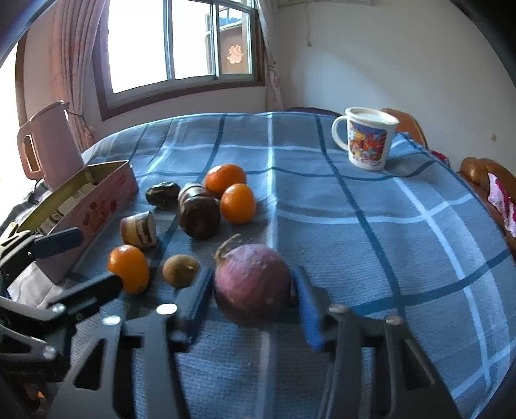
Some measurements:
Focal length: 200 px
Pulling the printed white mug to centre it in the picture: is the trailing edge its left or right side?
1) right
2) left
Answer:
1
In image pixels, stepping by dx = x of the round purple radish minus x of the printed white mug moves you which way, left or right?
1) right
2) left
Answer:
2
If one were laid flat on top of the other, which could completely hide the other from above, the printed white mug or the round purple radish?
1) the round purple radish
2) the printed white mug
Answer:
2
